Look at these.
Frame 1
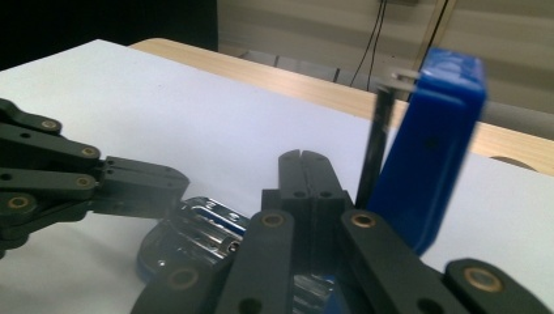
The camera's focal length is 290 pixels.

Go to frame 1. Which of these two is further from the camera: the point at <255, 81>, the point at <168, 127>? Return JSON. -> {"answer": "point at <255, 81>"}
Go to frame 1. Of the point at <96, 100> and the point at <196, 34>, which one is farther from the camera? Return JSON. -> {"answer": "point at <196, 34>"}
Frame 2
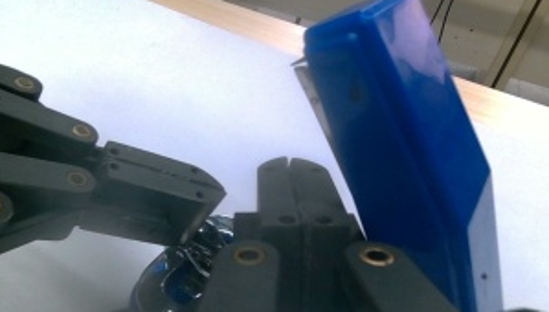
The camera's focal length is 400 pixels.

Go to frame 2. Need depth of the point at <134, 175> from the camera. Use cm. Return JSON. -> {"answer_cm": 11.4}
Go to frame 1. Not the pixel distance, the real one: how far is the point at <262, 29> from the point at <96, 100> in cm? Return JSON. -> {"answer_cm": 122.0}
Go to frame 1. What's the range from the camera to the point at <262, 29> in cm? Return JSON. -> {"answer_cm": 137.4}
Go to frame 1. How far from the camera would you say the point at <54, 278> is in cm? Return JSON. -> {"answer_cm": 15.4}
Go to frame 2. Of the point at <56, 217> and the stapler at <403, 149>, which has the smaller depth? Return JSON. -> {"answer": "stapler at <403, 149>"}
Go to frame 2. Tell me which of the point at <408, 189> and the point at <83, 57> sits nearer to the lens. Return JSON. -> {"answer": "point at <408, 189>"}
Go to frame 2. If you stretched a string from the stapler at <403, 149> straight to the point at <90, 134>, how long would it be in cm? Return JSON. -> {"answer_cm": 9.1}
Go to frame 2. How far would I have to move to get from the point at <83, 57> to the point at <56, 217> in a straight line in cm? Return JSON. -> {"answer_cm": 21.9}
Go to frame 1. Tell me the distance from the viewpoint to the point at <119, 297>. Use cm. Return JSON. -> {"answer_cm": 14.8}
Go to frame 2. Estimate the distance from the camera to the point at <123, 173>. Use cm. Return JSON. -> {"answer_cm": 11.2}
